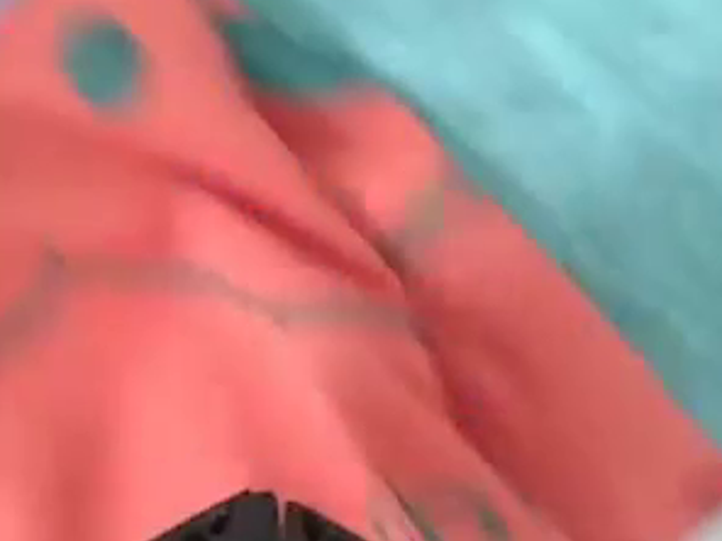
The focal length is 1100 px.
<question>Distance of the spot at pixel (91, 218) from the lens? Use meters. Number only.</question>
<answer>0.143</answer>
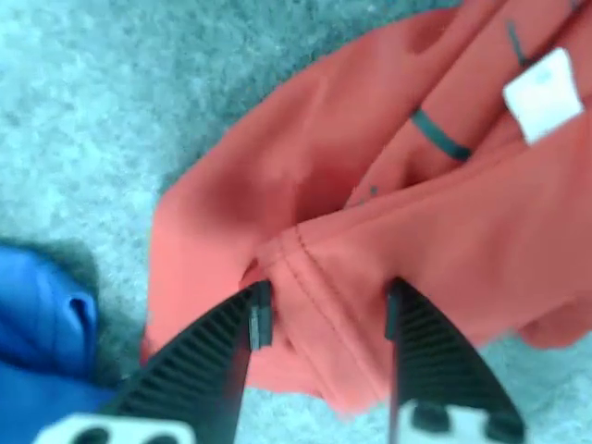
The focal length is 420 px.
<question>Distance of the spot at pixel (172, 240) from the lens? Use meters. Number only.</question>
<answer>0.125</answer>
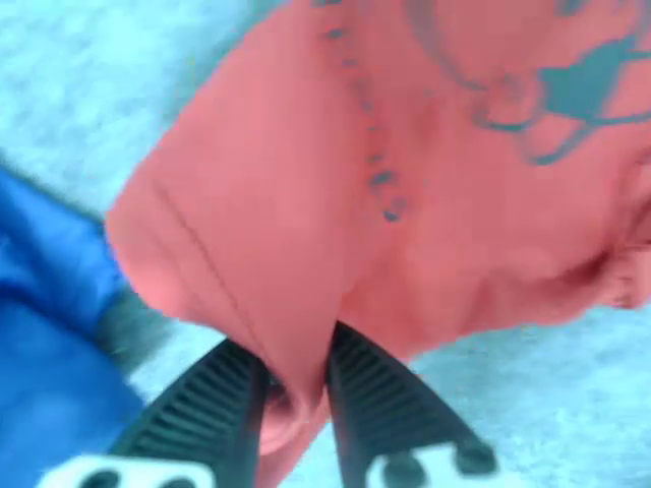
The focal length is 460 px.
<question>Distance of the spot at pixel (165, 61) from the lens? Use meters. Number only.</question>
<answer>0.150</answer>
